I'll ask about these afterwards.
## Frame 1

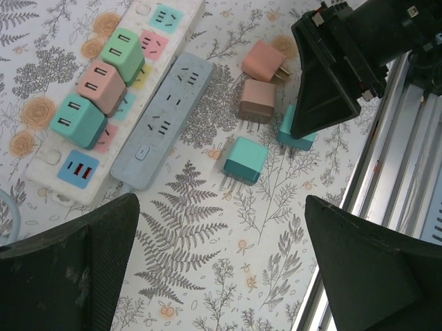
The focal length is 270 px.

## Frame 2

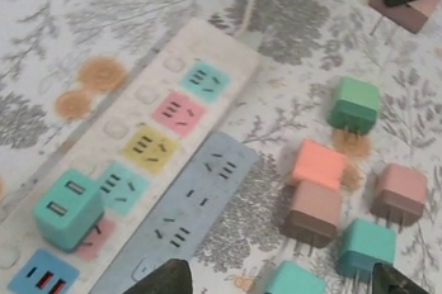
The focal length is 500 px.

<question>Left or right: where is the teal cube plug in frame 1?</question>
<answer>Left.</answer>
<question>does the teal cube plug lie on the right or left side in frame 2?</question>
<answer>Left.</answer>
